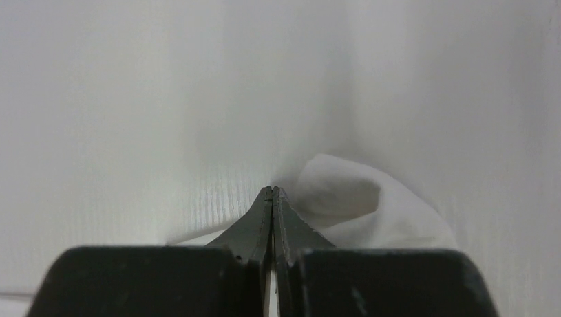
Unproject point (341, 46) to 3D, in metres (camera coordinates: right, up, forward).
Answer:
(0.030, 0.056, 0.148)

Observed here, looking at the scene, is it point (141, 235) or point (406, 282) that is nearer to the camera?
point (406, 282)

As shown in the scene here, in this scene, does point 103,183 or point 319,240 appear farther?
point 103,183

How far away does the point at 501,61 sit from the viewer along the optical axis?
5.39 inches

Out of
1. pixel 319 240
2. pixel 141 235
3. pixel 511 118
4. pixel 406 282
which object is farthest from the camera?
pixel 141 235

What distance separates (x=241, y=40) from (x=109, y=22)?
0.079 meters

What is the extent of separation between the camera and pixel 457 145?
0.460ft

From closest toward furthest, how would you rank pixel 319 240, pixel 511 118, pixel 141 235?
pixel 319 240 → pixel 511 118 → pixel 141 235

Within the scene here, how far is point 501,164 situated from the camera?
0.138 m

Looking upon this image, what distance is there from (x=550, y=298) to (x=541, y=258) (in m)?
0.018

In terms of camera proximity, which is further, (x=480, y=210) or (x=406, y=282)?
(x=480, y=210)

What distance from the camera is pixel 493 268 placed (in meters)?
0.139

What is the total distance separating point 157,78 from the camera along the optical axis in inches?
6.40

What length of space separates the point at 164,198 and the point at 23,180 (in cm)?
9.4

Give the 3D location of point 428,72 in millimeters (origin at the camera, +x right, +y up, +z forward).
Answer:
(70, 41, 142)

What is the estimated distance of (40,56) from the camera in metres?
0.174

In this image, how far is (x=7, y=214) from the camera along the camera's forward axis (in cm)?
17.9

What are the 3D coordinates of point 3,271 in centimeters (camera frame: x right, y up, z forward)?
(-17.2, -7.0, 18.0)

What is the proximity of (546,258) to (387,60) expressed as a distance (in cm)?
11.6

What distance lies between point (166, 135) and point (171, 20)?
0.206 ft

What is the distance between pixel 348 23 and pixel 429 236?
4.37 inches

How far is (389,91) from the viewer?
14.5 cm

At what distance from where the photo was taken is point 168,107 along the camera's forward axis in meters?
0.162
